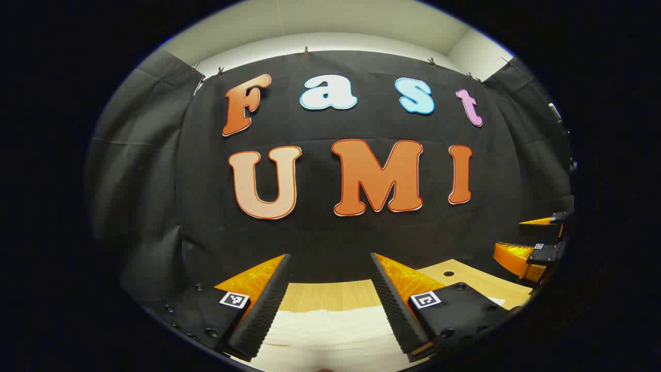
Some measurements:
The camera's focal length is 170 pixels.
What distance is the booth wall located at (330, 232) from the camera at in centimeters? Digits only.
62.5
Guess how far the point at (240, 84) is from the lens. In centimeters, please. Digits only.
56.8
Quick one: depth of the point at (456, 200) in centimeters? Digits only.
59.8
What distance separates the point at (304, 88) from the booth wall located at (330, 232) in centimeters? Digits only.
68.8
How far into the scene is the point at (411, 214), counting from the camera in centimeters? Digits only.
61.2
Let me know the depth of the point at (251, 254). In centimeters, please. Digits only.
62.4
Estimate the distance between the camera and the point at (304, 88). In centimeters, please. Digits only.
57.2
